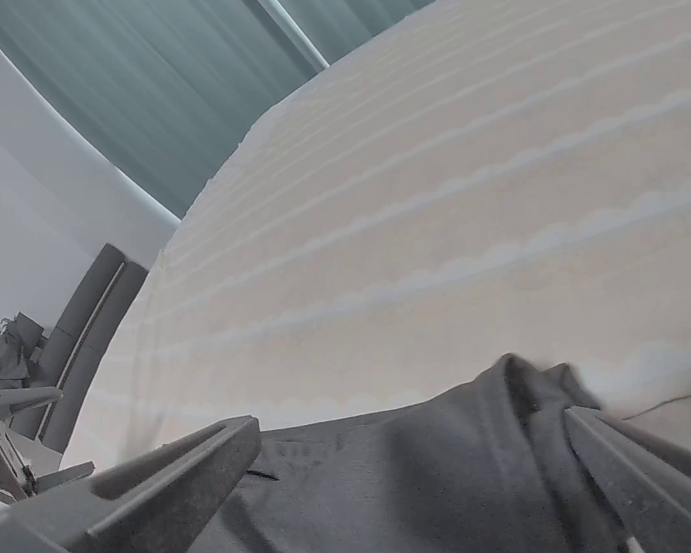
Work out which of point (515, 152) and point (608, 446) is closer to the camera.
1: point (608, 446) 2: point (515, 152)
1: point (608, 446)
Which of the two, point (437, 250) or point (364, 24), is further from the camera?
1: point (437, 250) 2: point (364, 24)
2: point (364, 24)
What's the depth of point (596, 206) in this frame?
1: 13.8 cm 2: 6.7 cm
1: 13.8 cm
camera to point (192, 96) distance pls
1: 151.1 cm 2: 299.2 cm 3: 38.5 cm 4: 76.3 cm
1: 151.1 cm
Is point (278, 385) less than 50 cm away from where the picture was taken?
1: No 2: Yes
2: Yes
